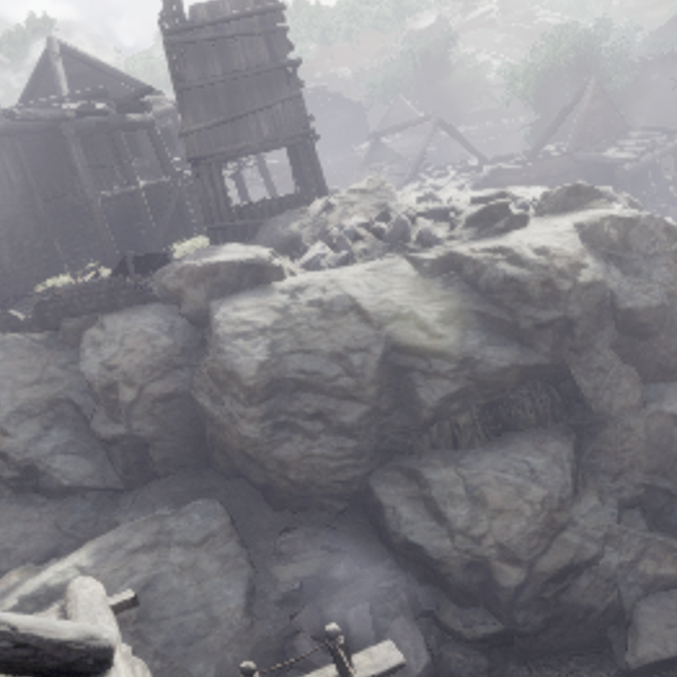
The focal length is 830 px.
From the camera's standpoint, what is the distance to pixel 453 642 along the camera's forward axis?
45.0 feet

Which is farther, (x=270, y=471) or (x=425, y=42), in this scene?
(x=425, y=42)

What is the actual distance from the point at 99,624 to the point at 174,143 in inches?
1245

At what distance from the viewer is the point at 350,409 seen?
15.7 metres

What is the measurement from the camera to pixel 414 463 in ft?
50.6

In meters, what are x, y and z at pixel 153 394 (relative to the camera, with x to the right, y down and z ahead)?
(-3.75, 1.22, 17.30)

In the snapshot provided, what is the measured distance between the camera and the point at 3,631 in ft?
19.0

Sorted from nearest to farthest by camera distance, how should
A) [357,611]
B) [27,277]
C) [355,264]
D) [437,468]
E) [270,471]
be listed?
[357,611] < [437,468] < [270,471] < [355,264] < [27,277]

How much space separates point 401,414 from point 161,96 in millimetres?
24693

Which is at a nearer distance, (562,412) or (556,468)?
(556,468)

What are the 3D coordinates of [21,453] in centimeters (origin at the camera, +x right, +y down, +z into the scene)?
(-702, 266, 1884)

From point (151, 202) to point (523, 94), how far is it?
3175cm

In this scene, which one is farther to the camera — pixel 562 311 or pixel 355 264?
pixel 355 264

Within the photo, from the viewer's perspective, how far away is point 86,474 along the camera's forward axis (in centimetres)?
1831

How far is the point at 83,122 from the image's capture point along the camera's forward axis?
28.1 m

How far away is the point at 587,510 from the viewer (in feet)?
47.2

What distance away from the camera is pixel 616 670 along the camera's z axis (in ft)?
42.2

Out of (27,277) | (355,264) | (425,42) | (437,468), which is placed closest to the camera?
(437,468)

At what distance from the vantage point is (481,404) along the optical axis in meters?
15.7

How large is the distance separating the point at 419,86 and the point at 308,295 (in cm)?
6689

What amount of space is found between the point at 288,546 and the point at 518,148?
60.6 metres

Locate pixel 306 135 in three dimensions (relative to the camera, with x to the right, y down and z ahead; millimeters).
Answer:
(-849, -5806, 25189)

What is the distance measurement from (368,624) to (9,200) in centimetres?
1999
